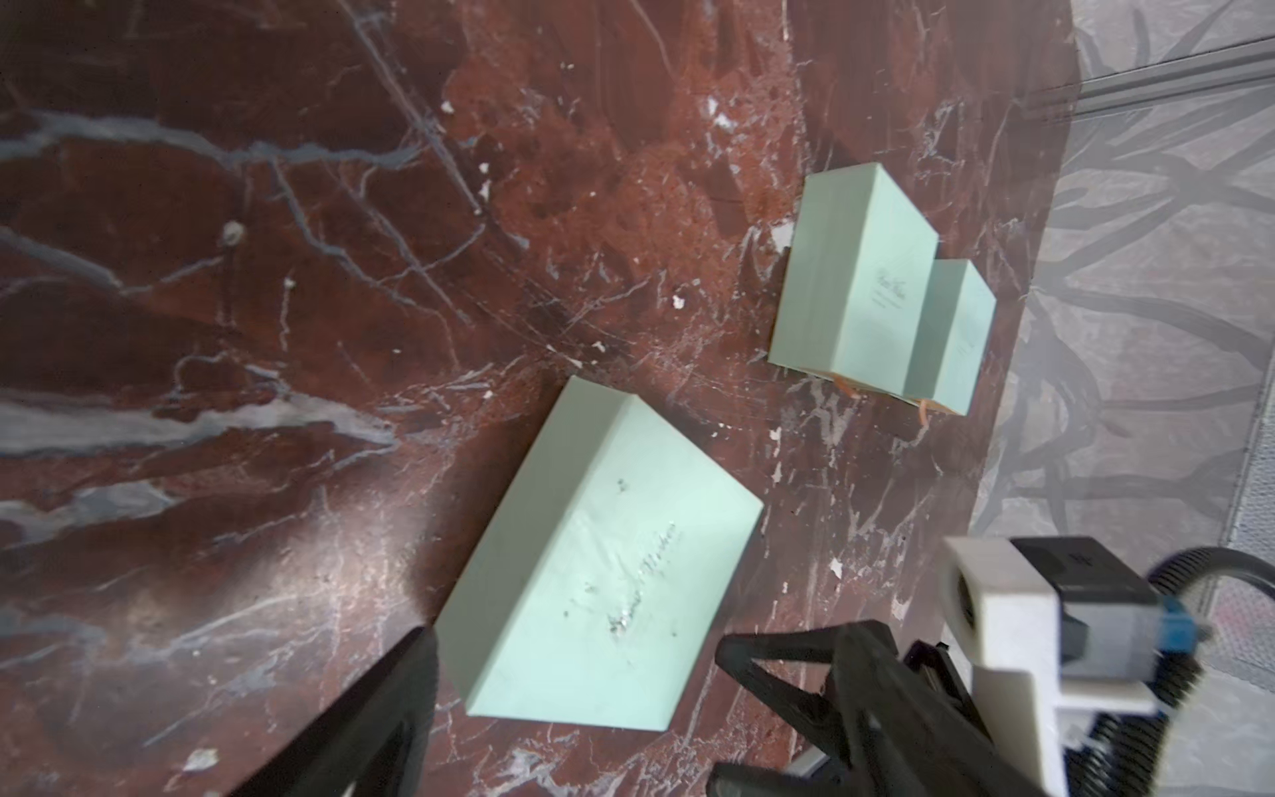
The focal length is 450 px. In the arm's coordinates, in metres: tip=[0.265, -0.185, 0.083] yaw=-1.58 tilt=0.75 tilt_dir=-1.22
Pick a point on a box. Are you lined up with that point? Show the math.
Box: at (591, 588)
Going straight down, the gripper lands at: (533, 557)
Error right in the picture ≈ 0.017 m
Error up in the picture ≈ -0.014 m
Picture right, in the arm's axes = (cos(yaw), sin(yaw)) = (cos(-1.58), sin(-1.58)) = (-0.009, -1.000)
Picture up, in the arm's axes = (-sin(yaw), cos(yaw)) = (1.000, -0.009)
Move = error right × picture right + error up × picture up = 0.017 × (-0.009, -1.000) + (-0.014) × (1.000, -0.009) = (-0.014, -0.017) m
New position = tip + move = (0.265, -0.185) + (-0.014, -0.017) = (0.251, -0.202) m
Length of the move = √((-0.014)² + (-0.017)²) = 0.022 m
Lined up (within 0.02 m)? 0.022 ≥ 0.02, so no
